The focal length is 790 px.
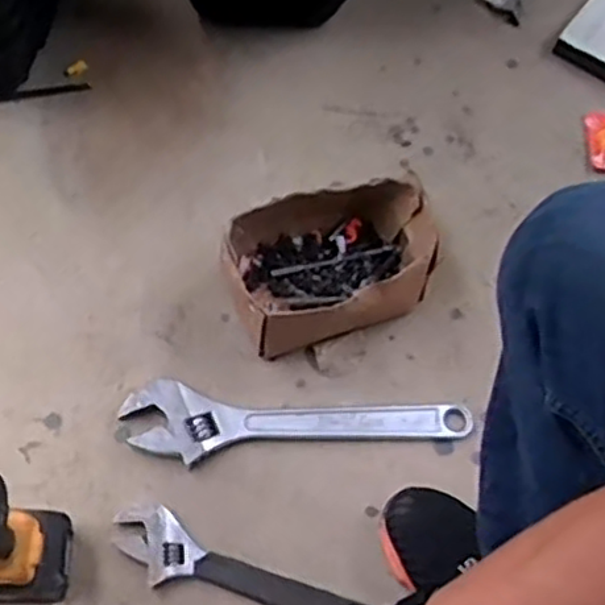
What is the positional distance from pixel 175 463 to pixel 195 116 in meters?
0.44

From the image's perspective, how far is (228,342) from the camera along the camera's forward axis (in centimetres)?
85.2

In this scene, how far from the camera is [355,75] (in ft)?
3.38

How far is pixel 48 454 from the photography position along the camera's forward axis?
779mm

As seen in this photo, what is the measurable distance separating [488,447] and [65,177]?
589 mm

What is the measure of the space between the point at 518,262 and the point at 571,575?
0.18m

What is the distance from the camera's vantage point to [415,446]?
81.3cm

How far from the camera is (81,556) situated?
73.4 cm

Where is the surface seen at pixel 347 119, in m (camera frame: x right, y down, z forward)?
(0.054, -0.227, 0.996)

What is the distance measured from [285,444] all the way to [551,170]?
48.4 cm

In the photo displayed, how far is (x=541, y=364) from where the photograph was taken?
1.542ft

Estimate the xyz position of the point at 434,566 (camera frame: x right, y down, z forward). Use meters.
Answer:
(0.117, 0.236, 0.705)

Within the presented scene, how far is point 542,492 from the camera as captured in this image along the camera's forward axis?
0.54 m

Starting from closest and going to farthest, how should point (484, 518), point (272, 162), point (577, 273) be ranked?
point (577, 273) → point (484, 518) → point (272, 162)

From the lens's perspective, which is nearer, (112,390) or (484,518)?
(484,518)

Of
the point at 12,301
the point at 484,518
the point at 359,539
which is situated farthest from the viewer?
the point at 12,301

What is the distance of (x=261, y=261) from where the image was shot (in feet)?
2.91

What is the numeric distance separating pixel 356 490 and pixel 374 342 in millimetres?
167

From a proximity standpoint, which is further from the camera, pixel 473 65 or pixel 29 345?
pixel 473 65

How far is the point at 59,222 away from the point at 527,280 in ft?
1.98

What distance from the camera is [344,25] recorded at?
3.566 feet

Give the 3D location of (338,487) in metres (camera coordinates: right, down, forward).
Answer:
(0.036, 0.187, 0.793)
